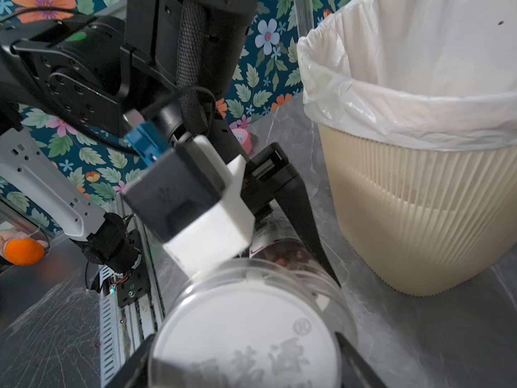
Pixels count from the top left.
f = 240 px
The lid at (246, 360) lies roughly 0.02 m from the fingertips.
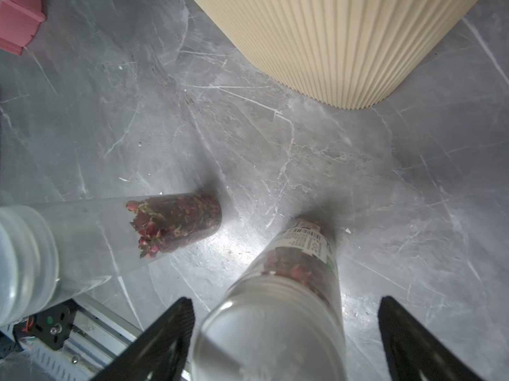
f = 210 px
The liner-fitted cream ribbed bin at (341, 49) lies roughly 0.13 m from the fingertips.
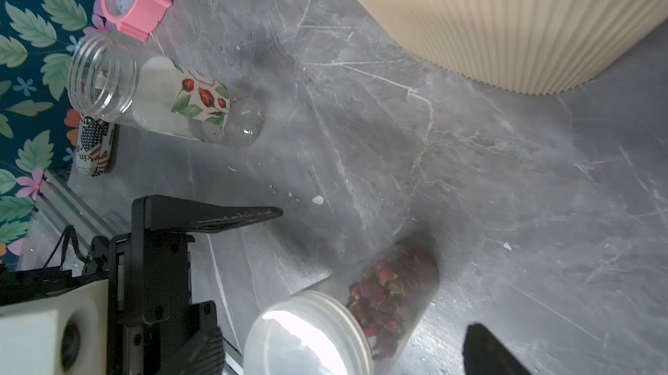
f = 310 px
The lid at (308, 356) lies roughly 0.04 m from the fingertips.
